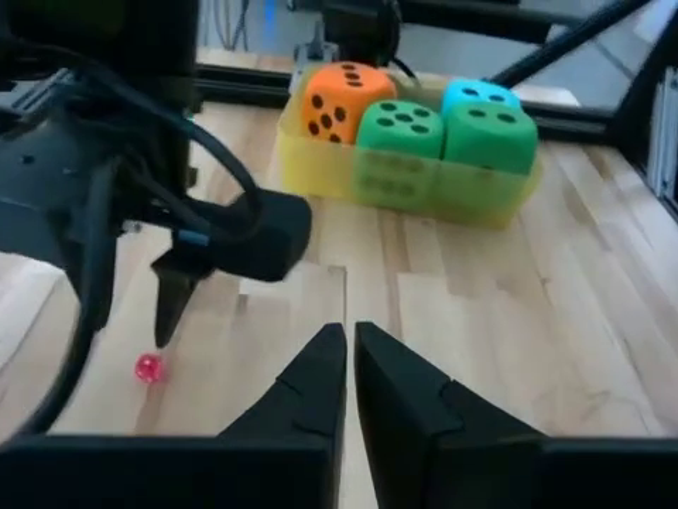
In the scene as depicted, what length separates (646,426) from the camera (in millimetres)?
329

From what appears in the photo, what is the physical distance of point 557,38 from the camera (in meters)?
0.552

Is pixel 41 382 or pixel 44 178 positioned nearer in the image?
pixel 44 178

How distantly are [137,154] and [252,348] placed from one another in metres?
0.183

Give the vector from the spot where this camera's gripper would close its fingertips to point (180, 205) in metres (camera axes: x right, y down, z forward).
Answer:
(-0.078, -0.043, 0.101)

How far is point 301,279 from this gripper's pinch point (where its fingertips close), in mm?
279

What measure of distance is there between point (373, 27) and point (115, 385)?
45.2 cm

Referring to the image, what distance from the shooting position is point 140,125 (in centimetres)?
19.7

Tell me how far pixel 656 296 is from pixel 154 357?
432mm

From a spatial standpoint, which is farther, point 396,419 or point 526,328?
point 526,328

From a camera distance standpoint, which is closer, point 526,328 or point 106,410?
point 106,410

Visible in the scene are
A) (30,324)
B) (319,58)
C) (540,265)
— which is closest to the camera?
(30,324)

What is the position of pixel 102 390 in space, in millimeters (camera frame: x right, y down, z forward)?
(-156, 90, 290)

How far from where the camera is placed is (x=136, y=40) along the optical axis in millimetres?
185

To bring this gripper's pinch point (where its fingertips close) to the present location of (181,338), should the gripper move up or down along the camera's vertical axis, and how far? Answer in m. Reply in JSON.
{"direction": "down", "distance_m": 0.041}

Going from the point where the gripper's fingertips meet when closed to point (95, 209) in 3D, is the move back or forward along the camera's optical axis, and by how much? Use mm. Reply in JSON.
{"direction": "forward", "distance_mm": 47}

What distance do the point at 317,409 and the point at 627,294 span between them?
44.8cm

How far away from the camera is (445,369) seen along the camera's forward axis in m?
0.340

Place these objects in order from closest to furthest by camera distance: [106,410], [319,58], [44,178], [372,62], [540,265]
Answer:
[44,178] → [106,410] → [540,265] → [372,62] → [319,58]

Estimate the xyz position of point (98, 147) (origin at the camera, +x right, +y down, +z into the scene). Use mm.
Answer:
(-99, -44, 181)

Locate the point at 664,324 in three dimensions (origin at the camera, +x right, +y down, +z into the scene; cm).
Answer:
(27.6, 6.0, 40.4)

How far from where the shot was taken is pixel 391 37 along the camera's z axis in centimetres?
54.7

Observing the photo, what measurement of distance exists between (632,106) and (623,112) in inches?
0.43

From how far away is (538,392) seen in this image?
13.28 inches

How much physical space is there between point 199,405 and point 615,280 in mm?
383

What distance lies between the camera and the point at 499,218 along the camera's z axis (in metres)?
0.463

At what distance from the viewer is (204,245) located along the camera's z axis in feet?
0.745
